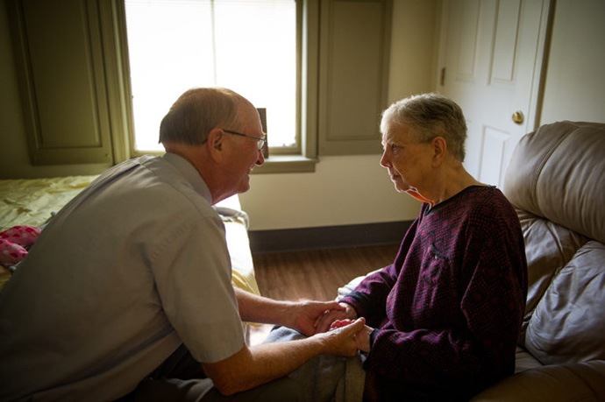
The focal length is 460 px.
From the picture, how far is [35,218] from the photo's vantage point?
6.57 ft

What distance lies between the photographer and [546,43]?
7.20 feet

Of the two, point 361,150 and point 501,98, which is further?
point 361,150

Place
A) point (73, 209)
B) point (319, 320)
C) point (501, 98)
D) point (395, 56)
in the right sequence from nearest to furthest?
point (73, 209)
point (319, 320)
point (501, 98)
point (395, 56)

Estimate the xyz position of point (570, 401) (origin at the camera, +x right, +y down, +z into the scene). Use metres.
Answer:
(0.57, 0.43, 0.98)

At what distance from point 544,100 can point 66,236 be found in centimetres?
218

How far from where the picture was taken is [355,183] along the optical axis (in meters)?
3.38

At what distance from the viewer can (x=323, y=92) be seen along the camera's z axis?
124 inches

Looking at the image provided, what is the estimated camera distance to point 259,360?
3.46 feet

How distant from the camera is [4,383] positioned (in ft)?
3.06

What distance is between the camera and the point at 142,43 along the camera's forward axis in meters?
2.98

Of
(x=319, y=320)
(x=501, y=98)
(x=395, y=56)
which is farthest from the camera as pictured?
(x=395, y=56)

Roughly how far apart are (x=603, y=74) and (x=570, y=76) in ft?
0.62

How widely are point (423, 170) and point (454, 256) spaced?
27cm

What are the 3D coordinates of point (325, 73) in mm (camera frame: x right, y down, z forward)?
(157, -866, 3109)

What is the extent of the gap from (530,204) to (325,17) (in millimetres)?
2007

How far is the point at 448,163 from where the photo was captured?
1.26 meters

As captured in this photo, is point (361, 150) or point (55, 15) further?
point (361, 150)

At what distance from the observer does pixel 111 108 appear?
2.93 metres

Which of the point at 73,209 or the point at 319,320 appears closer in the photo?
the point at 73,209

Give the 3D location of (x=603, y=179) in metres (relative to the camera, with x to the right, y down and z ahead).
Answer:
(0.83, -0.06, 1.26)

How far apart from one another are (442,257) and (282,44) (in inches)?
92.8

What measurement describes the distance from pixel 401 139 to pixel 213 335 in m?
0.73
